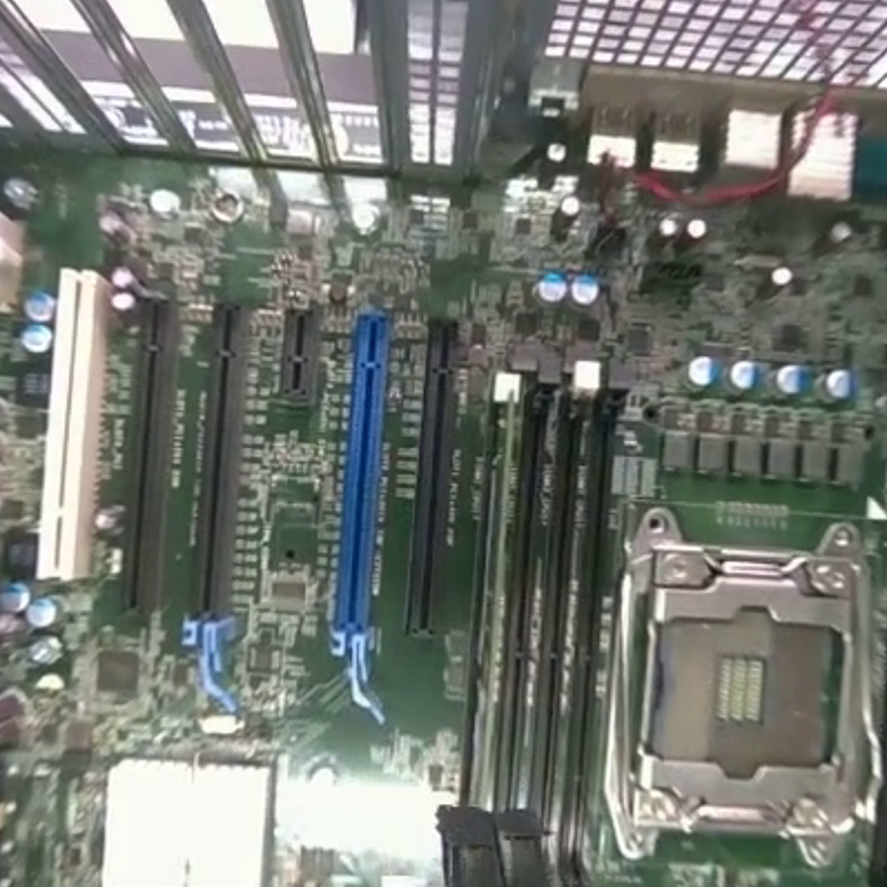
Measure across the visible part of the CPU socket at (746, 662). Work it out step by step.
Real span: about 8.4 cm
Opposite edges: (739, 833), (752, 550)
Span in pixels = sqrt((752 - 739)^2 + (833 - 550)^2) = 283 px
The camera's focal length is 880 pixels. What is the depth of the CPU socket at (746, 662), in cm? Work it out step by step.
Depth = focal length * real span / span in pixels = 880 * 8.4 / 283 = 26.1 cm
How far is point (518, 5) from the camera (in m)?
0.187
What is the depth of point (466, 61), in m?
0.190
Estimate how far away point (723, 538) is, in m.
0.262
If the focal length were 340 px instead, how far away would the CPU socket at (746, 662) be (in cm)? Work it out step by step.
Depth = focal length * real span / span in pixels = 340 * 8.4 / 283 = 10.1 cm
